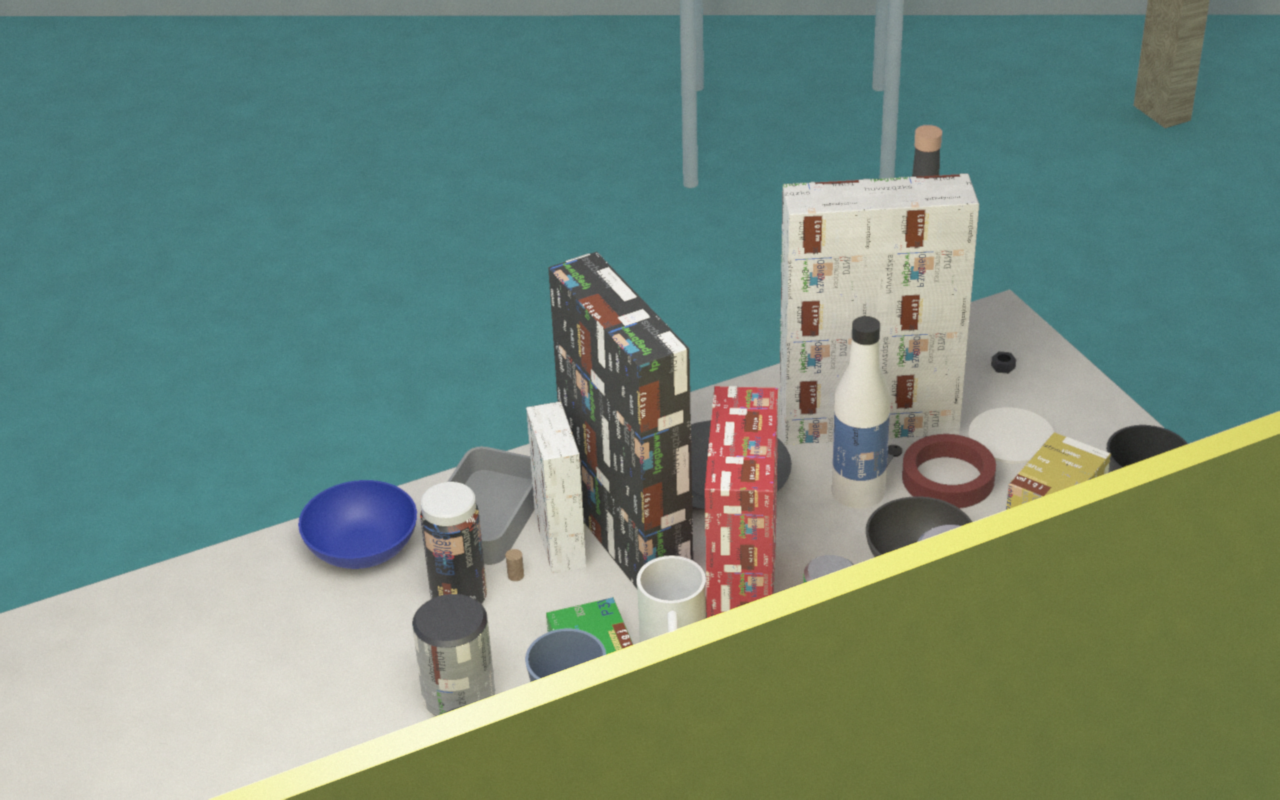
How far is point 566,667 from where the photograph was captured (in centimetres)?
202.4

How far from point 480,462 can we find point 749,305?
1401mm

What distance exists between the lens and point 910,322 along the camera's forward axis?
2.268 m

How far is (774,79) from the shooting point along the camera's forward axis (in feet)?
14.127

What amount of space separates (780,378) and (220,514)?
1.226 meters

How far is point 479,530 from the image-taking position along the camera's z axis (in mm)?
2113

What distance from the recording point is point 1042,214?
3.867 meters

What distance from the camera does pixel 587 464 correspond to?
219.5 centimetres

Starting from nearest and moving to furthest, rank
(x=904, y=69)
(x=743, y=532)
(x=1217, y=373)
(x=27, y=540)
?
(x=743, y=532) < (x=27, y=540) < (x=1217, y=373) < (x=904, y=69)

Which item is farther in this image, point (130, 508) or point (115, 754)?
point (130, 508)

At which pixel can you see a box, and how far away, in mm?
(887, 278), 2230 mm

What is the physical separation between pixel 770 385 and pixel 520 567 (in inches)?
17.22

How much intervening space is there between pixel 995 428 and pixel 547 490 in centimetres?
56.6

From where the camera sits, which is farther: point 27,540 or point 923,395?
point 27,540

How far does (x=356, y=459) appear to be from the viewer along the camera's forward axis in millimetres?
3351

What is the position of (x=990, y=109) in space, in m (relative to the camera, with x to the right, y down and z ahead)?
(0.716, -0.594, 4.181)

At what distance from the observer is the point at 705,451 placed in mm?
2355

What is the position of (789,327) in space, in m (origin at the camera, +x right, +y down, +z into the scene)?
(0.165, -0.080, 2.263)
